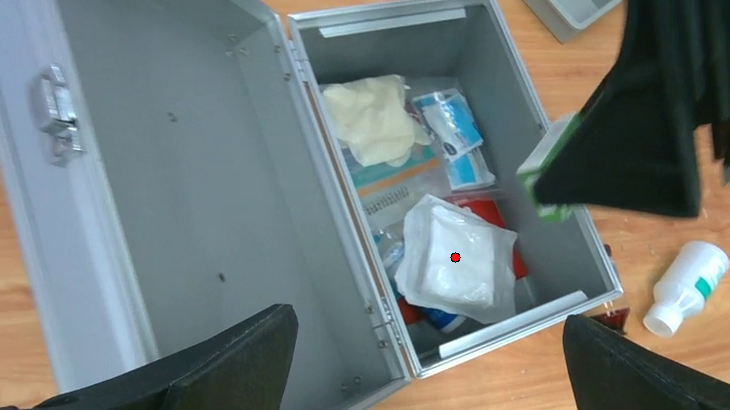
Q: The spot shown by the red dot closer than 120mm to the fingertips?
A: no
